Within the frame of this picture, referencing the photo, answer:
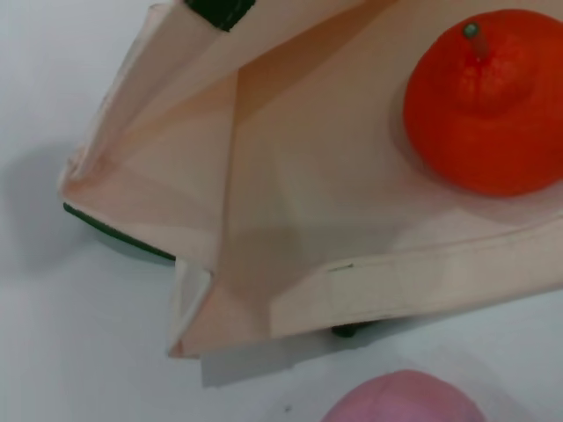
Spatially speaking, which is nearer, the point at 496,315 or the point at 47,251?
the point at 496,315

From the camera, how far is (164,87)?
0.183 metres

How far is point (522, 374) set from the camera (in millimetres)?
220

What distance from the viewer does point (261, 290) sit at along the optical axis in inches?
10.15

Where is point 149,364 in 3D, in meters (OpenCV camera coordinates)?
(-0.067, 0.074, 0.262)

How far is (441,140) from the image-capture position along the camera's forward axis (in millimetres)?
243

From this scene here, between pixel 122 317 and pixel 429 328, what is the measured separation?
15.3 cm

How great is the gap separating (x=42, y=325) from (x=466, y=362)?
0.215m

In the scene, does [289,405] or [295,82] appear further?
[295,82]

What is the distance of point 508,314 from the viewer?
0.232 m

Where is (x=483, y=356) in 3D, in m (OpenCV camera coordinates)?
(0.083, 0.061, 0.227)

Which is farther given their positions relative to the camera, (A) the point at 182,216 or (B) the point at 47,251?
(B) the point at 47,251

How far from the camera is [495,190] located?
244 millimetres

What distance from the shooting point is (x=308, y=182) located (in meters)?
0.285

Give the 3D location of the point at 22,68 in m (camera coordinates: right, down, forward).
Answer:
(-0.201, -0.110, 0.409)

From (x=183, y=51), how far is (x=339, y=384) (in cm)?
15.4

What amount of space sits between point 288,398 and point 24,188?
22.1 centimetres

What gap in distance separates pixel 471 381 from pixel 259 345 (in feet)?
0.309

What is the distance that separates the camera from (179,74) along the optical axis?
183 millimetres

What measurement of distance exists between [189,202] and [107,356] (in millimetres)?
106

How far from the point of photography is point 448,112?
0.235 meters
